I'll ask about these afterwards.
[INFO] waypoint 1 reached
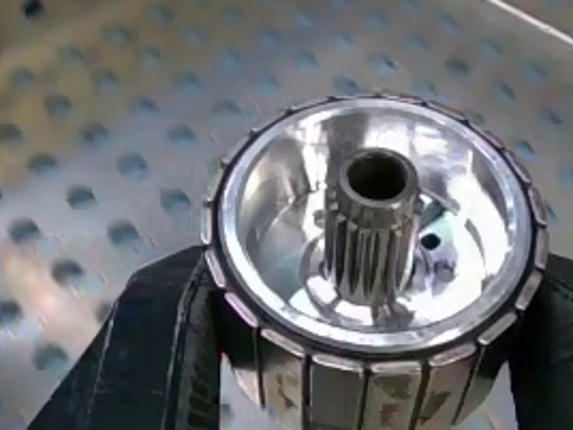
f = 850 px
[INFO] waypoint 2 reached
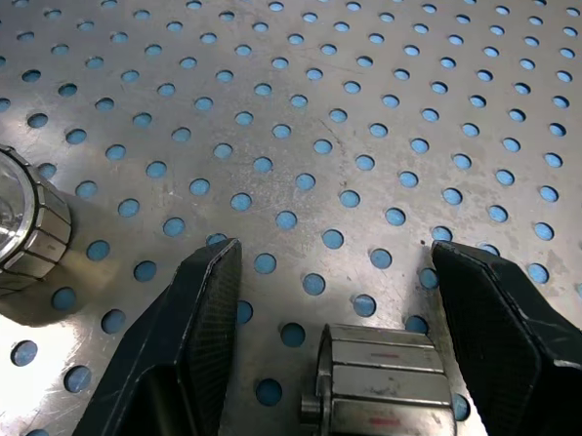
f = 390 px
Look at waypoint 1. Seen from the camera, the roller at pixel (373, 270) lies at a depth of 83 mm.
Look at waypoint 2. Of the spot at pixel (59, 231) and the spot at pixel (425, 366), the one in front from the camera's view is the spot at pixel (425, 366).
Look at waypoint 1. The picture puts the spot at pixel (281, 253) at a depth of 89 mm.
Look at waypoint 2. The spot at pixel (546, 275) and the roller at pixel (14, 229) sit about 142 mm from each other.
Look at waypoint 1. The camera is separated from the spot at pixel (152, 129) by 209 mm.
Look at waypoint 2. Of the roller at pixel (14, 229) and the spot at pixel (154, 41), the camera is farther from the spot at pixel (154, 41).
